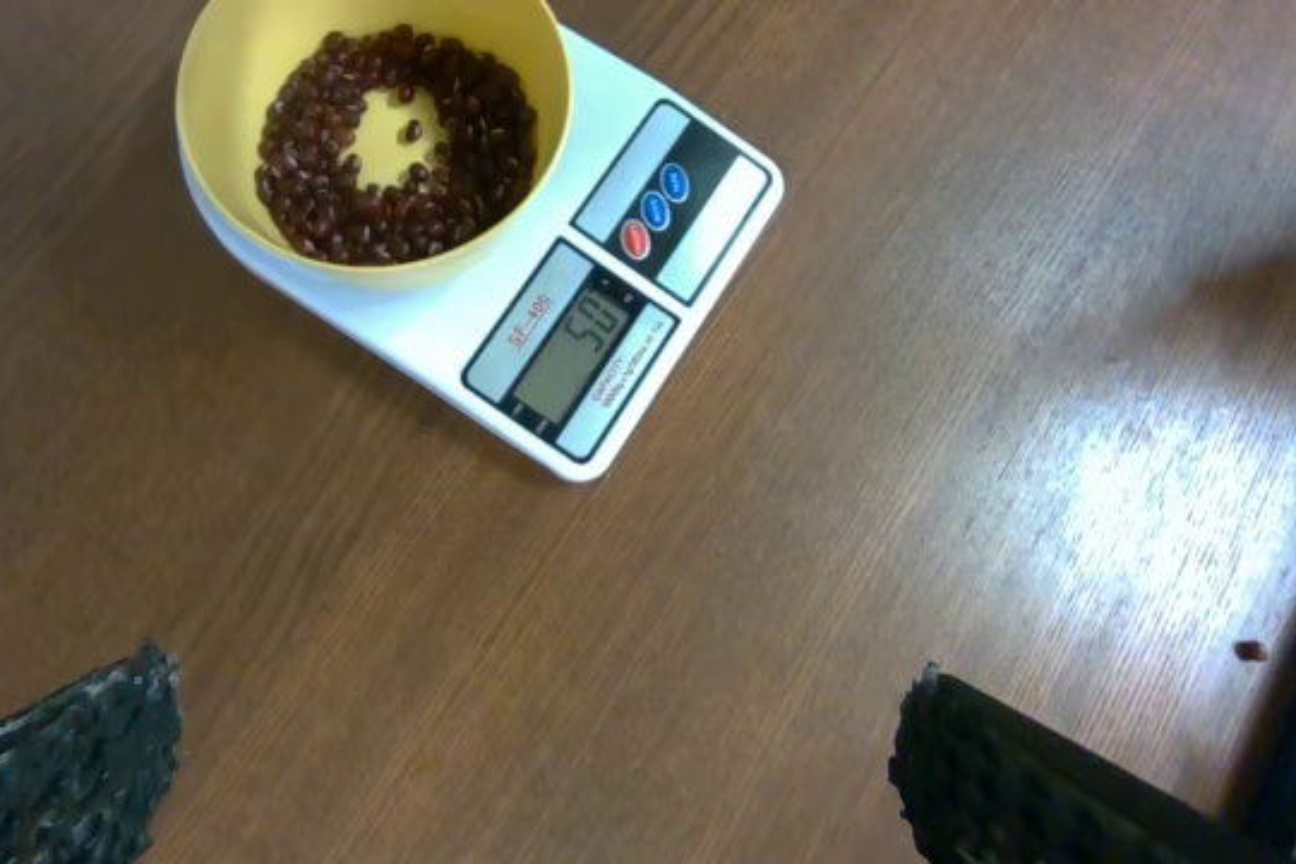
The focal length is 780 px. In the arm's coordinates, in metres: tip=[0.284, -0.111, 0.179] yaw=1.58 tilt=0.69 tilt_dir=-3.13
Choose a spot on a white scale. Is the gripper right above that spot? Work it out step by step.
White scale: pixel (546, 339)
Where the gripper would land: (549, 652)
Gap right in the image ≈ -0.002 m
Gap up in the image ≈ 0.112 m
Image right, in the arm's axes = (cos(yaw), sin(yaw)) = (cos(1.58), sin(1.58)) = (-0.009, 1.000)
Image up, in the arm's axes = (-sin(yaw), cos(yaw)) = (-1.000, -0.009)
Move = gap right × image right + gap up × image up = -0.002 × (-0.009, 1.000) + 0.112 × (-1.000, -0.009) = (-0.112, -0.003) m
New position = tip + move = (0.284, -0.111) + (-0.112, -0.003) = (0.172, -0.114) m
Length of the move = √((-0.112)² + (-0.003)²) = 0.112 m
Lined up (within 0.02 m)? 0.112 ≥ 0.02, so no
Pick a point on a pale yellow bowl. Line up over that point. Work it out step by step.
Pale yellow bowl: pixel (253, 37)
Where the gripper would land: (549, 652)
Gap right in the image ≈ -0.100 m
Gap up in the image ≈ 0.199 m
Image right, in the arm's axes = (cos(yaw), sin(yaw)) = (cos(1.58), sin(1.58)) = (-0.009, 1.000)
Image up, in the arm's axes = (-sin(yaw), cos(yaw)) = (-1.000, -0.009)
Move = gap right × image right + gap up × image up = -0.100 × (-0.009, 1.000) + 0.199 × (-1.000, -0.009) = (-0.198, -0.102) m
New position = tip + move = (0.284, -0.111) + (-0.198, -0.102) = (0.086, -0.213) m
Length of the move = √((-0.198)² + (-0.102)²) = 0.223 m
Already lined up (within 0.02 m)? 0.223 ≥ 0.02, so no
